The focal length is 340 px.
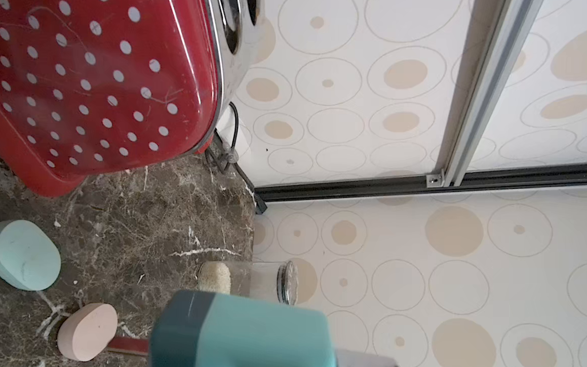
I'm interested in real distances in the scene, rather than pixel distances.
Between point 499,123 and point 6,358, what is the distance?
2.467 feet

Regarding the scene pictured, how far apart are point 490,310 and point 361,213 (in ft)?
1.015

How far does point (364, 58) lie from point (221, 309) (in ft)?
1.718

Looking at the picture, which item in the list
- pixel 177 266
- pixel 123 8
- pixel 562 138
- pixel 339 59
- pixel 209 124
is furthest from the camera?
pixel 562 138

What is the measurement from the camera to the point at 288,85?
2.006ft

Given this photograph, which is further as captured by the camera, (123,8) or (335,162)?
(335,162)

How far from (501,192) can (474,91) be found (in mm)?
345

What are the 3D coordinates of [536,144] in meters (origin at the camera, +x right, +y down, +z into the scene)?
(0.428, -0.057, 0.728)

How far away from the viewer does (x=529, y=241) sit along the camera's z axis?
0.773 m

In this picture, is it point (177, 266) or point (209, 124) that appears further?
point (177, 266)

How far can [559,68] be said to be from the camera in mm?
556

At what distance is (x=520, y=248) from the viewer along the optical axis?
77.0cm

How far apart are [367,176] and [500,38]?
41.4 centimetres

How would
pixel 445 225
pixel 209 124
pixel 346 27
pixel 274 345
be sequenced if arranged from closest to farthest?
pixel 274 345
pixel 209 124
pixel 346 27
pixel 445 225

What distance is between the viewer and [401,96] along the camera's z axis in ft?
2.032

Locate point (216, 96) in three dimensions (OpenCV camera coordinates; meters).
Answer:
(-0.049, -0.049, 0.212)

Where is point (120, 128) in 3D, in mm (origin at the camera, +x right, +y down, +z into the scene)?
(-113, -33, 209)

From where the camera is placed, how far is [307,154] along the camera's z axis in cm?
78.5

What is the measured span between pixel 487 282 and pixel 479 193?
0.180 meters

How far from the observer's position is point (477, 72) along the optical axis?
543 millimetres

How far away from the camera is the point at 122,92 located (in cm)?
19.5

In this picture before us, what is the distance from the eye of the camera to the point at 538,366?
0.683 m

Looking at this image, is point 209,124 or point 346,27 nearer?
point 209,124
